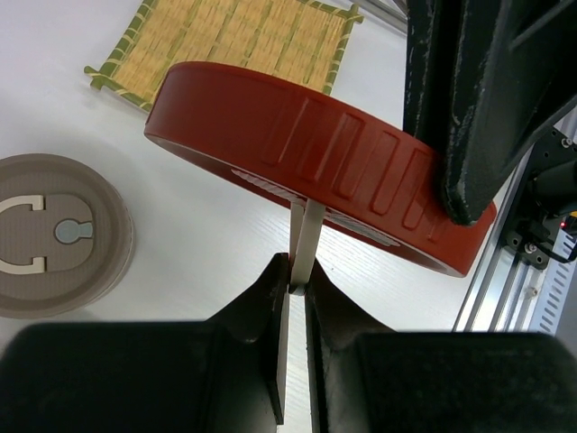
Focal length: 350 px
From the end effector fingertips to the grey-brown round disc at <54, 234> it is nineteen centimetres.
From the end effector fingertips to the thin pale strip at <308, 236> it is five centimetres.
